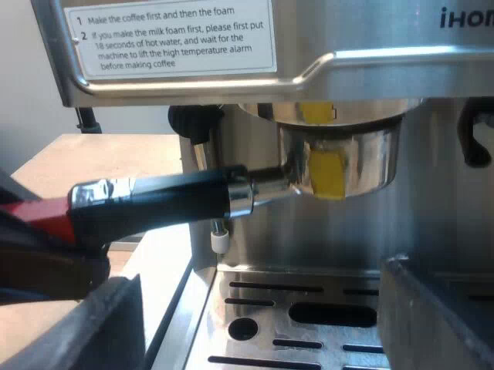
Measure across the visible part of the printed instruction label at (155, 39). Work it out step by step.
Physical size ≈ 6.9 cm
Endpoints: (73, 43), (274, 34)
Size in the image = √((274 − 73)² + (43 − 34)²) = 201 px
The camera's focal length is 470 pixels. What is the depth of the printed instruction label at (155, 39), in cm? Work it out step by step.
Distance from the camera = focal length × physical size / size in the image = 470 × 6.9 / 201 = 16.1 cm
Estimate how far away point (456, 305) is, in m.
0.085
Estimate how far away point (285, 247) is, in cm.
33.3
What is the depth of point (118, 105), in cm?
17.4
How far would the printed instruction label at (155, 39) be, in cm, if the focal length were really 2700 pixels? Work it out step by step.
Distance from the camera = focal length × physical size / size in the image = 2700 × 6.9 / 201 = 92.7 cm
